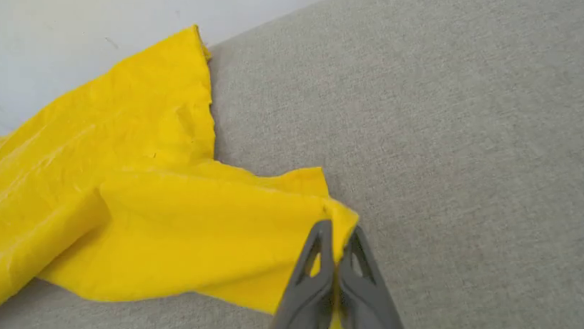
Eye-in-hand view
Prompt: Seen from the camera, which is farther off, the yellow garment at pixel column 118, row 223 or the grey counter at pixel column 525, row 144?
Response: The yellow garment

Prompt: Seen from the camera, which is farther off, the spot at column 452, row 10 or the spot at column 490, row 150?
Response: The spot at column 452, row 10

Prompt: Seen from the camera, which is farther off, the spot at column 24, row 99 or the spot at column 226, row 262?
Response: The spot at column 24, row 99

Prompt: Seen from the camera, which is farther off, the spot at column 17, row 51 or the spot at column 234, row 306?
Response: The spot at column 17, row 51

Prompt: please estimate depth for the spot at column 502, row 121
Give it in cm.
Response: 17.7 centimetres

